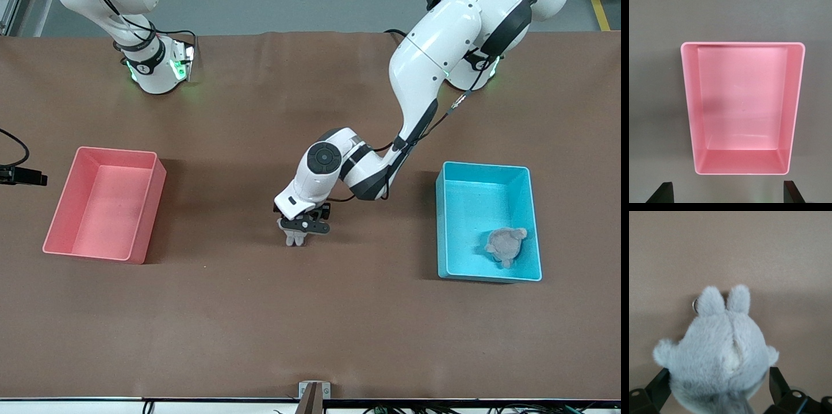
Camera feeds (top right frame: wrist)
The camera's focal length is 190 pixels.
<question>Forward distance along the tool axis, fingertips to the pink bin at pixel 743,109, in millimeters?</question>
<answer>357 mm</answer>
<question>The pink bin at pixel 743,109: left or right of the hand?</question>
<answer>right</answer>
